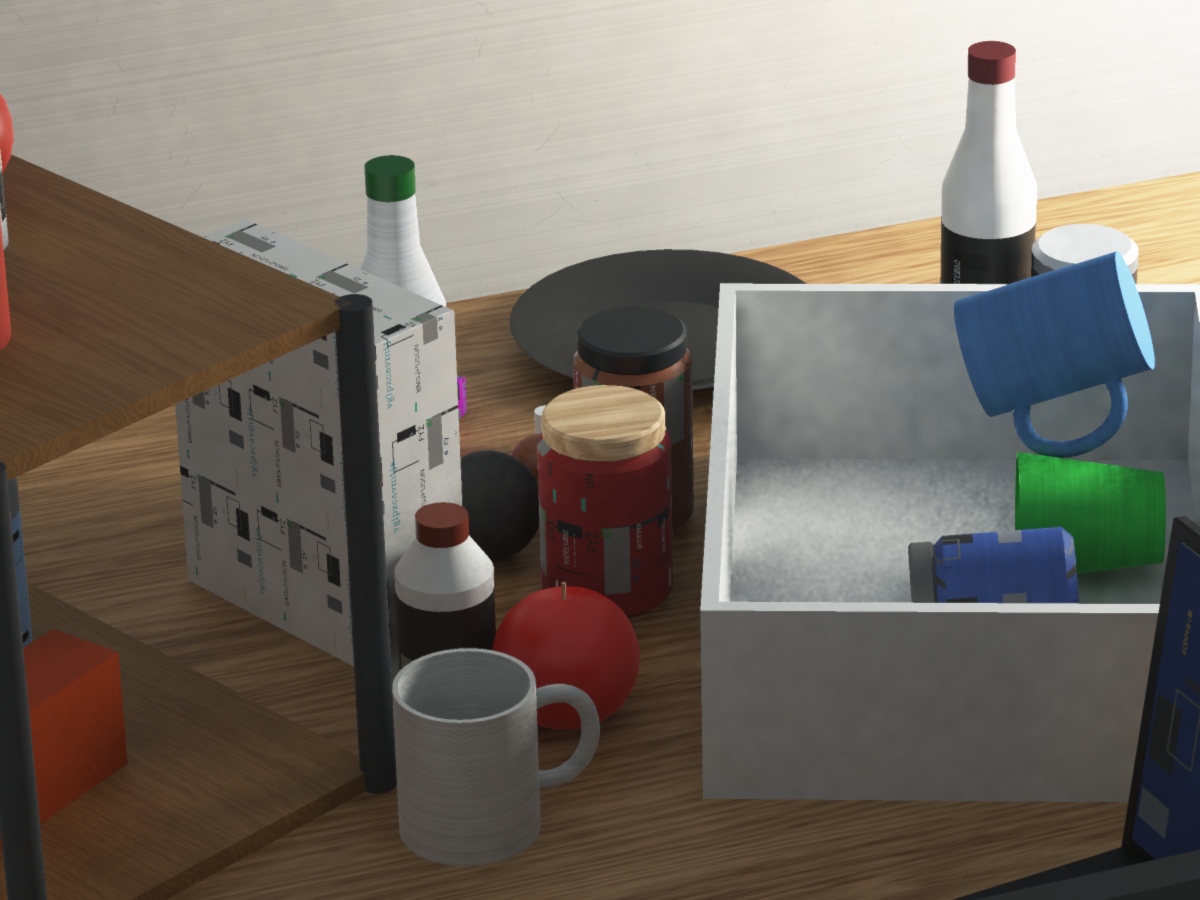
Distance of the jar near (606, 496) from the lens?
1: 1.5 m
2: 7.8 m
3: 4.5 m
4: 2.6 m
4: 2.6 m
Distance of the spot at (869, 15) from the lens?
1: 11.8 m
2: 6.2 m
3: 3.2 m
3: 3.2 m
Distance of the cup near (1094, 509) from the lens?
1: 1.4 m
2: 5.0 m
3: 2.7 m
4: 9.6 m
3: 2.7 m
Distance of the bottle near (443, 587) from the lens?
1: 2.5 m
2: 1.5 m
1: 2.5 m
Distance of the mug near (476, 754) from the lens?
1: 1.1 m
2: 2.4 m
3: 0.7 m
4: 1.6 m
2: 2.4 m
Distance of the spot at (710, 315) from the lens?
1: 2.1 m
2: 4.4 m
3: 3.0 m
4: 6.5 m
3: 3.0 m
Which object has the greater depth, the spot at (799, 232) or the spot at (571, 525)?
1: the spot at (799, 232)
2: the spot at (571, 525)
1: the spot at (799, 232)
